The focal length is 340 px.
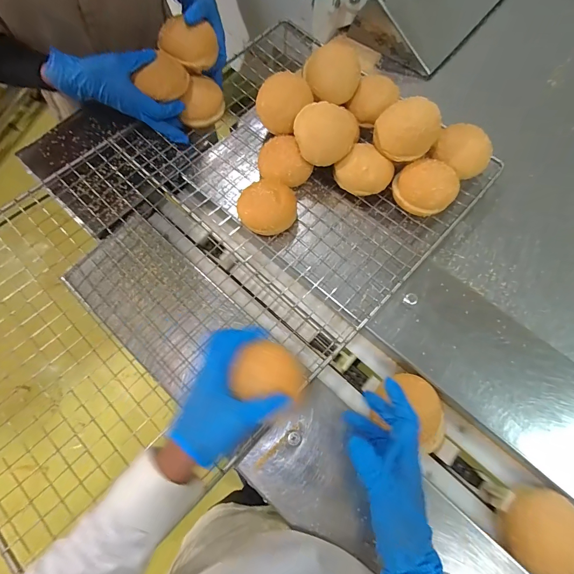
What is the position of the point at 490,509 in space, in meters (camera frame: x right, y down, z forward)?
(0.270, 0.295, 0.456)

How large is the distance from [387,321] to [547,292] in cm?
28.5

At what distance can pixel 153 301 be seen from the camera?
0.52 m

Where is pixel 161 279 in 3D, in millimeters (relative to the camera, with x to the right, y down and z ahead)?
(-193, -12, 532)

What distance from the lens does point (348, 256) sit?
1.763 feet

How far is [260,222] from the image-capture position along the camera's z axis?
51.8cm

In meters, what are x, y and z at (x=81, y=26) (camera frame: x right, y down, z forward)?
(-0.322, -0.408, 0.539)

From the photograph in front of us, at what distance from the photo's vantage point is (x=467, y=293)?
516 mm

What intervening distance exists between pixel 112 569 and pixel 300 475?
0.729ft

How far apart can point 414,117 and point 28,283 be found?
0.63m

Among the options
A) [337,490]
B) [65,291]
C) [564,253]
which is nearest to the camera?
[337,490]

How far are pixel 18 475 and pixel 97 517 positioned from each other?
186mm

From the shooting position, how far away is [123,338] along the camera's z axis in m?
0.50

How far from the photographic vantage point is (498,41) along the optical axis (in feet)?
2.52

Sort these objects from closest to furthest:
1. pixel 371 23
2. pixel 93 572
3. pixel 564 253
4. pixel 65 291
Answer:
pixel 93 572 → pixel 65 291 → pixel 564 253 → pixel 371 23

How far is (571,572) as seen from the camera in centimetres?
40.7

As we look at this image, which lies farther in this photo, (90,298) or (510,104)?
(510,104)

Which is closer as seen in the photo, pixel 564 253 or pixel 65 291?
pixel 65 291

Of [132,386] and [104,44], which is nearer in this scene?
[132,386]

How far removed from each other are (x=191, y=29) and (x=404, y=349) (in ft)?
1.98

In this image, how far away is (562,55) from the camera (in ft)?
2.40

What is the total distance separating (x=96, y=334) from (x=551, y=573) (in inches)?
25.50

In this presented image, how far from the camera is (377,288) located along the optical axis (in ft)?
1.68
